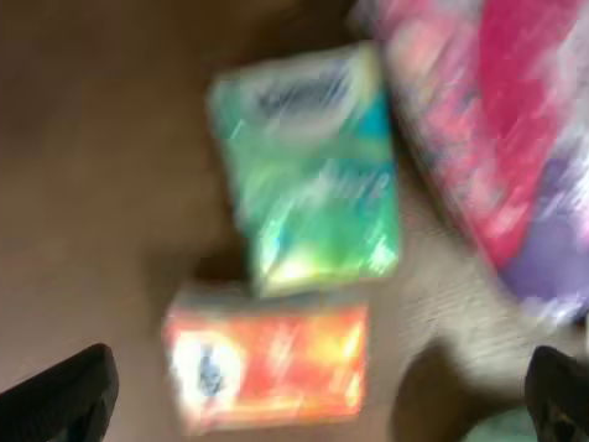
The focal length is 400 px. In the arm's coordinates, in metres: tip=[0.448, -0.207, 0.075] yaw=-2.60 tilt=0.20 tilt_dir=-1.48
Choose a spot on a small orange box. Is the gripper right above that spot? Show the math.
Small orange box: pixel (267, 353)
Where the gripper would land: (303, 283)
Error right in the picture ≈ -0.014 m
Error up in the picture ≈ -0.030 m
Picture right, in the arm's axes = (cos(yaw), sin(yaw)) = (cos(-2.60), sin(-2.60)) = (-0.857, -0.516)
Picture up, in the arm's axes = (-sin(yaw), cos(yaw)) = (0.516, -0.857)
Move = error right * picture right + error up * picture up = -0.014 * (-0.857, -0.516) + (-0.030) * (0.516, -0.857) = (-0.003, 0.033) m
Goal = tip + move = (0.448, -0.207) + (-0.003, 0.033) = (0.445, -0.174) m
Distance to move = sqrt((-0.003)^2 + 0.033^2) = 0.033 m
Lined up (within 0.02 m)? 0.033 >= 0.02, so no
